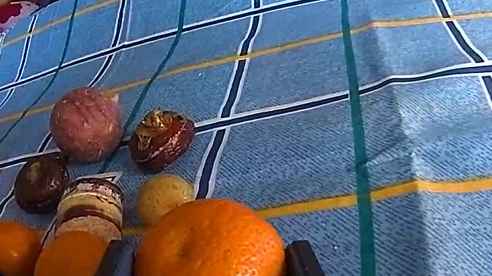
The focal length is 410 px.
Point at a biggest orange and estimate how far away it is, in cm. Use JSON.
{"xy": [210, 262], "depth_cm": 10.3}
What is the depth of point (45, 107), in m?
0.384
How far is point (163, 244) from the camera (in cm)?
11.1
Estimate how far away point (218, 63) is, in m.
0.310
